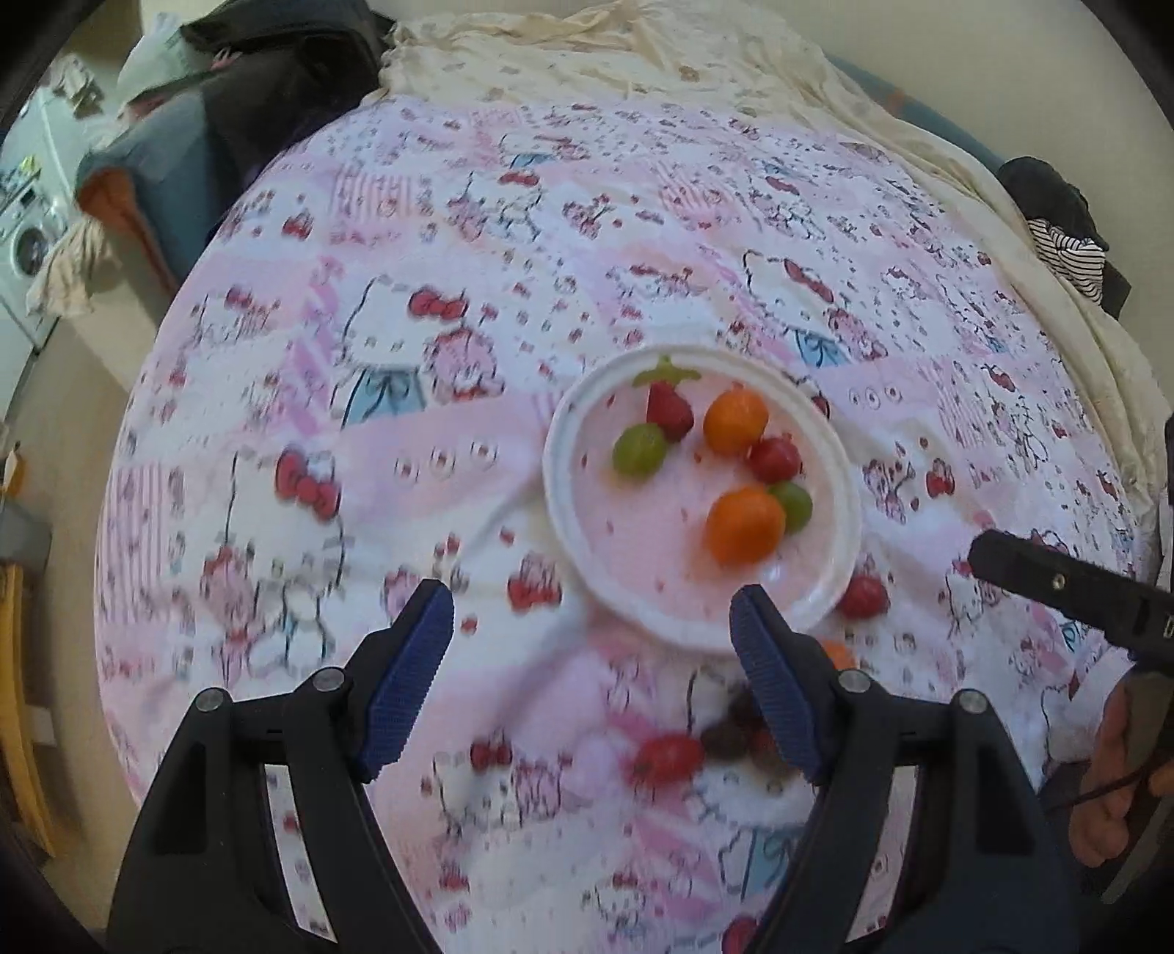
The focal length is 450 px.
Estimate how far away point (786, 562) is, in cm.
25.2
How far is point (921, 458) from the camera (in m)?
0.286
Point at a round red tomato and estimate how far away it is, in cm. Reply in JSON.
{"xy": [666, 759], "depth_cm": 17.4}
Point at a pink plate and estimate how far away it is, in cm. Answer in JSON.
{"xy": [629, 538], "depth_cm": 24.8}
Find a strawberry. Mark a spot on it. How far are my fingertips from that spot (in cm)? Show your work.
Where the fingertips would meet: at (588, 588), depth ≈ 13.1 cm
Strawberry: at (670, 412), depth ≈ 26.5 cm
Forward = object depth - fingertip depth = 26.5 - 13.1 = 13.4 cm
Right of the fingertips ≈ 4.8 cm
Down from the fingertips ≈ -7.0 cm
Straight-line distance = sqrt(forward^2 + right^2 + down^2) = sqrt(13.4^2 + 4.8^2 + (-7.0)^2) = 15.9 cm
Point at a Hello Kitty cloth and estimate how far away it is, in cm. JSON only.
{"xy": [365, 359], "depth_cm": 25.7}
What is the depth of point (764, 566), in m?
0.251
